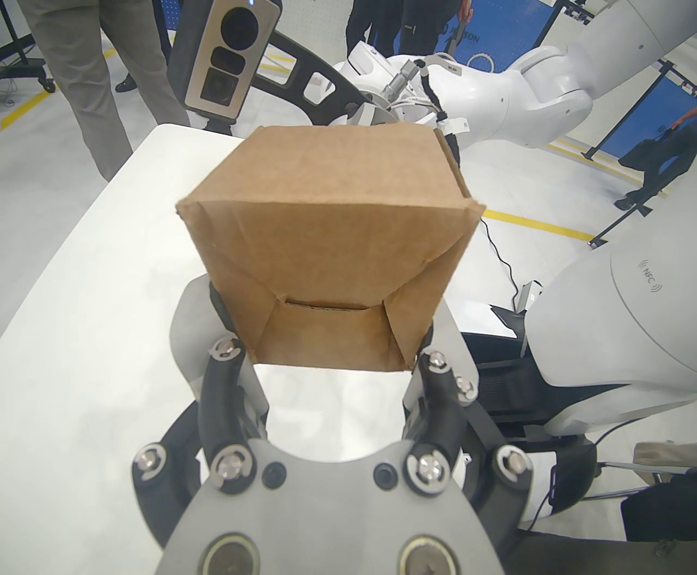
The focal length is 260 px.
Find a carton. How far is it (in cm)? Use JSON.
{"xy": [326, 216], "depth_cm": 6.9}
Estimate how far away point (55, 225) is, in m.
1.034
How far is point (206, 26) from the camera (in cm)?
10.5
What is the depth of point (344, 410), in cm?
33.6
